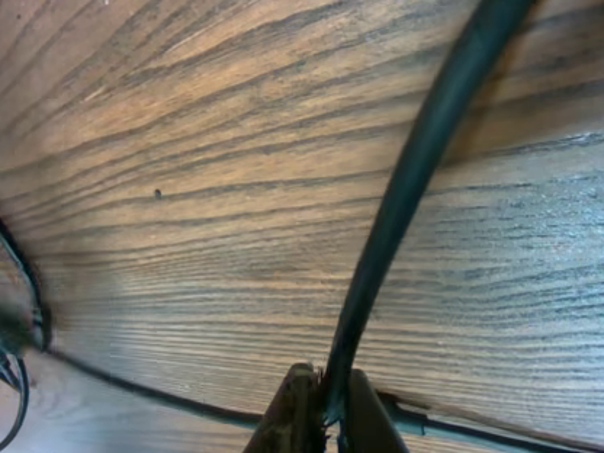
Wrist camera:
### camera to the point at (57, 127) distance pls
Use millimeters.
About 155 mm.

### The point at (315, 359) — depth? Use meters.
Estimated at 0.165 m.

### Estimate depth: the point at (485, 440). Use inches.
Roughly 5.8 in from the viewpoint.

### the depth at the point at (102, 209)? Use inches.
Depth: 6.8 in.

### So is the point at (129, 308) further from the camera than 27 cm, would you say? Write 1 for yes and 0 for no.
0

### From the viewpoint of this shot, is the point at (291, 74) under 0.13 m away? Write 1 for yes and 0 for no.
1

